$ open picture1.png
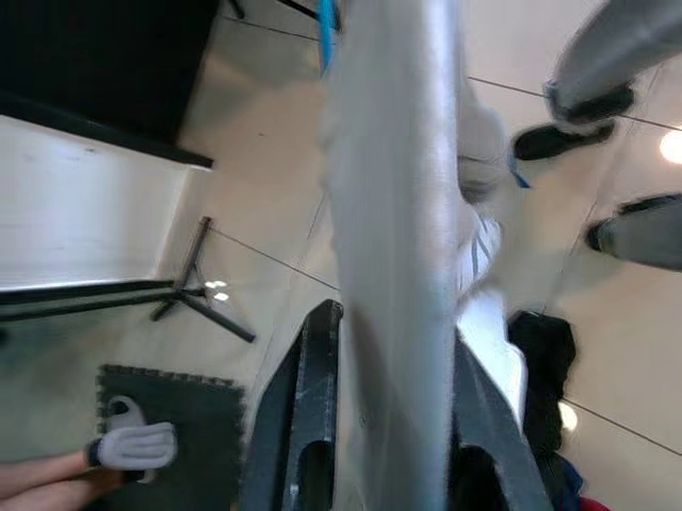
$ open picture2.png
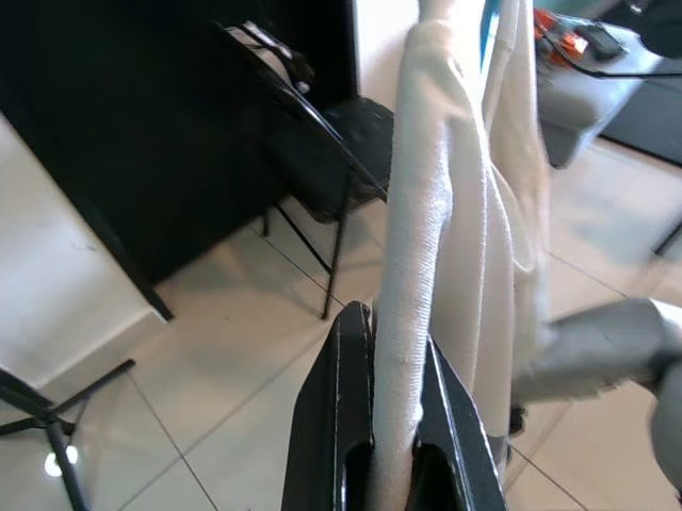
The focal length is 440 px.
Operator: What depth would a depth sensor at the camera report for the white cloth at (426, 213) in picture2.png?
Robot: 7.2 cm
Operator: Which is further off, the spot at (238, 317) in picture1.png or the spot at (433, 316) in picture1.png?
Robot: the spot at (238, 317) in picture1.png
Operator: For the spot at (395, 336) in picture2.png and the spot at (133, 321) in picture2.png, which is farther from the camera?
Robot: the spot at (133, 321) in picture2.png
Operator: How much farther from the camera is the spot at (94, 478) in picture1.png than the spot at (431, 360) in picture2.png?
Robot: 90.3 cm
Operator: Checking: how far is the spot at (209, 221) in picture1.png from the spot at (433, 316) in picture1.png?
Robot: 122.3 cm
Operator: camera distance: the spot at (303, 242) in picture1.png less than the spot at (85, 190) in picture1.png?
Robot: no
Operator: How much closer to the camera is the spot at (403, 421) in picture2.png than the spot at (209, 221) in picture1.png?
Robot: 115.6 cm
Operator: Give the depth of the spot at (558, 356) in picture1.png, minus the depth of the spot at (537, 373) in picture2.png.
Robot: 42.4 cm
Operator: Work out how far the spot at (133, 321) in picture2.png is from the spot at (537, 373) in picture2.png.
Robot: 104.7 cm
